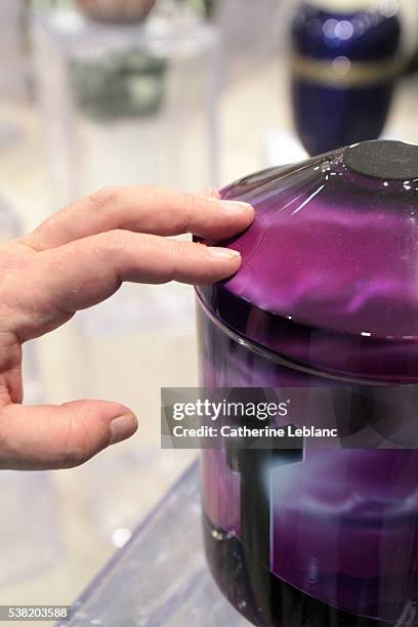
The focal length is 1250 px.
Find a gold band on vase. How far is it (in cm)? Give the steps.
Location: (346, 71)
Endpoints: (292, 71), (402, 71)
Apparent size = 402 − 292 = 110 px
Actual size ≈ 15.0 cm
Depth = focal length × actual size ÷ apparent size = 1250 × 15.0 ÷ 110 = 170.5 cm
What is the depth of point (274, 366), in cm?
72.3
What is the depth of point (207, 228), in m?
0.769
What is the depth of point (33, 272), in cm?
75.4
